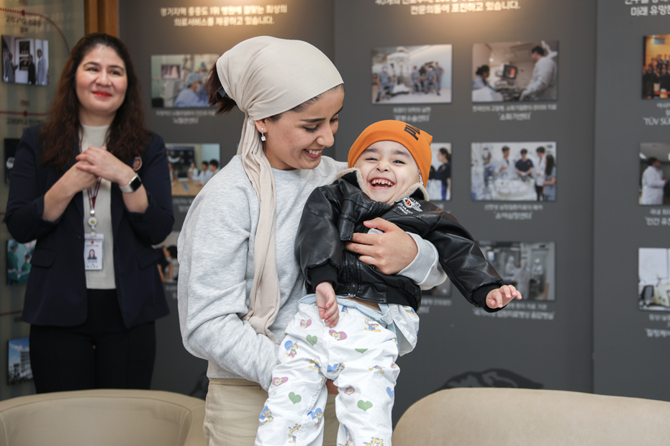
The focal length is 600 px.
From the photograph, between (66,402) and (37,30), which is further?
(37,30)

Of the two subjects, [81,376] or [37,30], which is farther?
[37,30]

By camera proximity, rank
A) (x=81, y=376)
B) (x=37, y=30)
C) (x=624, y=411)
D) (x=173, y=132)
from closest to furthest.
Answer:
(x=624, y=411), (x=81, y=376), (x=37, y=30), (x=173, y=132)

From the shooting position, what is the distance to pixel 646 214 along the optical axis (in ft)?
10.8

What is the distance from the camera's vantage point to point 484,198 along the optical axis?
3.59 metres

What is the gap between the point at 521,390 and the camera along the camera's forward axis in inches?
87.1

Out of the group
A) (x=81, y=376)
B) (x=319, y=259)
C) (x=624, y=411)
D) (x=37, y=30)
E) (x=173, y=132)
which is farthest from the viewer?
(x=173, y=132)

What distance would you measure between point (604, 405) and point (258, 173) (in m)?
1.46

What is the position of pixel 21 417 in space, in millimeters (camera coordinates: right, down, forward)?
(-1145, 710, 2198)

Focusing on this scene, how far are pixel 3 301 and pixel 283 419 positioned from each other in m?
2.56

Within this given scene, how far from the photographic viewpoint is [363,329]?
161 cm

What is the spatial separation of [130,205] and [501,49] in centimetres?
229

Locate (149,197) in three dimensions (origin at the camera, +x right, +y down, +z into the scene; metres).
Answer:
(-0.79, -0.11, 2.57)

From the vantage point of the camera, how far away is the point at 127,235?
2.56m

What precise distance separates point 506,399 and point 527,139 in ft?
6.02

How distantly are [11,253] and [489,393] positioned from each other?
272cm

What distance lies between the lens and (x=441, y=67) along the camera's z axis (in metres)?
3.61

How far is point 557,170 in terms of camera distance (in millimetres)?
3500

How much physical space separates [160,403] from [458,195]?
214cm

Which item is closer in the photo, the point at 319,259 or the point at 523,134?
the point at 319,259

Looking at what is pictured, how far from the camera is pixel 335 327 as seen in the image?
1600 millimetres

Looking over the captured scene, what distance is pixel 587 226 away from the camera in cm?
346

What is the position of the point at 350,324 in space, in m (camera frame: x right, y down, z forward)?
(0.04, 0.27, 1.61)
